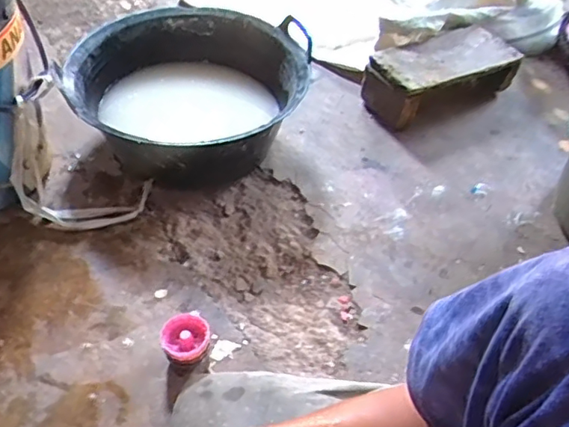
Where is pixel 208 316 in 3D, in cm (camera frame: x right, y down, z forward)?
(-11.4, 15.6, 84.5)

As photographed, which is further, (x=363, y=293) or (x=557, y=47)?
(x=557, y=47)

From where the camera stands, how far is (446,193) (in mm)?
1071

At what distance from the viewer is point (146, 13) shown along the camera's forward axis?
3.702 feet

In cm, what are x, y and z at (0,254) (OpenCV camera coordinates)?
(-45.8, 6.6, 89.9)

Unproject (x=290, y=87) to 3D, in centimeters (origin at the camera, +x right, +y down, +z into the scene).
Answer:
(1.1, -23.9, 105.3)

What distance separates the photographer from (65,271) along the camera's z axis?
0.871 m

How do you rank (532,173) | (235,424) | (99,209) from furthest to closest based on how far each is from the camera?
(532,173) > (99,209) > (235,424)

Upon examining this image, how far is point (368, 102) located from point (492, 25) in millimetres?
386

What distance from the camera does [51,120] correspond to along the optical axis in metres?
1.075

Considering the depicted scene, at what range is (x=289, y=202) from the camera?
40.74 inches

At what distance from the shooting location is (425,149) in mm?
1156

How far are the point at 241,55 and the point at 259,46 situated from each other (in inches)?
1.74

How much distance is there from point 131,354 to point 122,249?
191 mm

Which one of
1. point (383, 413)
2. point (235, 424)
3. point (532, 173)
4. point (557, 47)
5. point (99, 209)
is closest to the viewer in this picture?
point (383, 413)

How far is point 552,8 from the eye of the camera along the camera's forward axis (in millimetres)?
1491

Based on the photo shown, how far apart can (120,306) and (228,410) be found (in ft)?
0.852

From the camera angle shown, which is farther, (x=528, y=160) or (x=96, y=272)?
(x=528, y=160)

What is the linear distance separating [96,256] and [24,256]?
11.5 cm

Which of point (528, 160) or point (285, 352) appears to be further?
point (528, 160)

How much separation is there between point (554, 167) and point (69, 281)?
38.15 inches

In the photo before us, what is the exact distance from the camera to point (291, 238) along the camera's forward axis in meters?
0.978

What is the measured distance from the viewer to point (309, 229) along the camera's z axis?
0.995 metres
